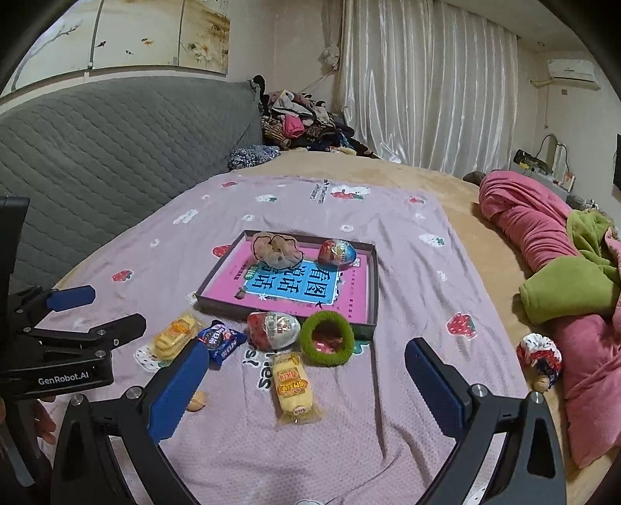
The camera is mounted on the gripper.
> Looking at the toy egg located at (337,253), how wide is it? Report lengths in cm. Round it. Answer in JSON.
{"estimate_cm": 7}
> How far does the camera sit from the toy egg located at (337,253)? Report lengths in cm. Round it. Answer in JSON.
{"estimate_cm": 47}
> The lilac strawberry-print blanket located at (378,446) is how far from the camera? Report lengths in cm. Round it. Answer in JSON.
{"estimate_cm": 21}
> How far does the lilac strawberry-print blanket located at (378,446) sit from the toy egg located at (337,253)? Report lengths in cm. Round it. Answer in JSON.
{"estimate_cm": 35}
